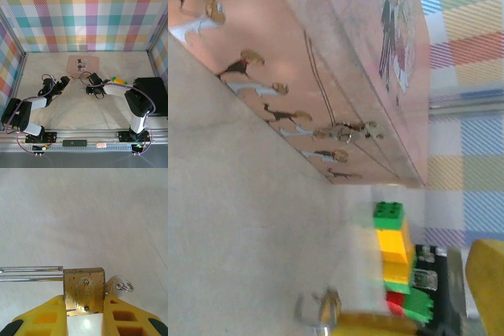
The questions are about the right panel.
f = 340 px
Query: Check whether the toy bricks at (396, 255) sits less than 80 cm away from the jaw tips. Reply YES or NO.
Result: YES
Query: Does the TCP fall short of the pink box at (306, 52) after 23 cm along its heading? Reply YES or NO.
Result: NO
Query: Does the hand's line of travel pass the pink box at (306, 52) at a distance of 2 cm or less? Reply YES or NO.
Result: NO
